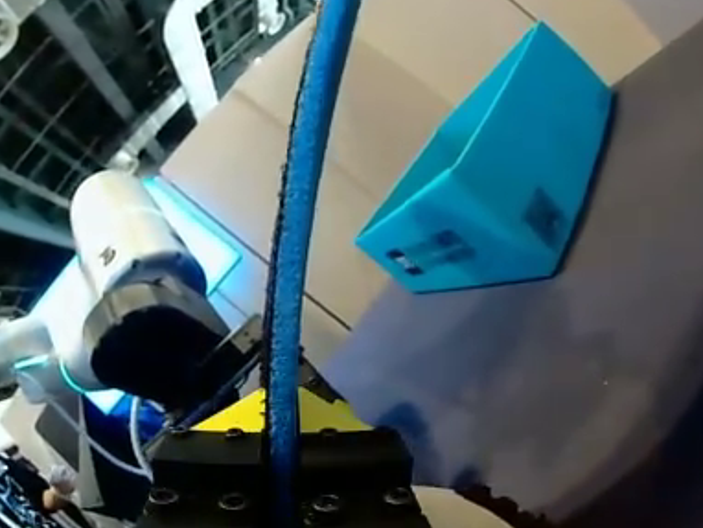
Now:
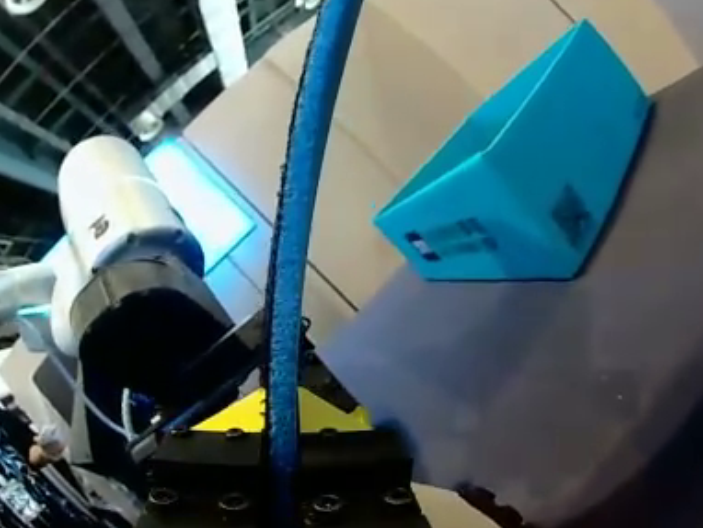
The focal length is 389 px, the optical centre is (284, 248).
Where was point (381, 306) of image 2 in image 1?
[372, 322]
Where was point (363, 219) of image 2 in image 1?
[346, 242]
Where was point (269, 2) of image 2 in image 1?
[233, 31]
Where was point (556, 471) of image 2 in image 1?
[552, 461]
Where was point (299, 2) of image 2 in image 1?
[262, 28]
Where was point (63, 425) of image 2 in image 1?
[70, 469]
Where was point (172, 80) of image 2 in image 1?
[143, 117]
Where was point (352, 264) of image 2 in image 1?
[340, 286]
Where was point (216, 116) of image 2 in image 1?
[191, 151]
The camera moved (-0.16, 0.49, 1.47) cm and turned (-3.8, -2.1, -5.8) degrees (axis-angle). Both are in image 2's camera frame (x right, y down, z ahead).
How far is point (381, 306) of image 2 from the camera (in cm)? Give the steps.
Match in image 1: (372, 322)
Lens distortion: small
Without the rotation = (372, 322) rotated by (3.8, 2.1, 5.8) degrees = (379, 305)
Parallax in x = 379 - 381 = -2 px, too small to triangulate
Estimated depth ≈ 73.7 cm
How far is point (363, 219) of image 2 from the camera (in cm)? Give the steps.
Match in image 1: (346, 242)
Lens distortion: small
Without the rotation = (346, 242) rotated by (3.8, 2.1, 5.8) degrees = (362, 223)
Parallax in y = 223 - 219 = 4 px, too small to triangulate
Estimated depth ≈ 200.0 cm
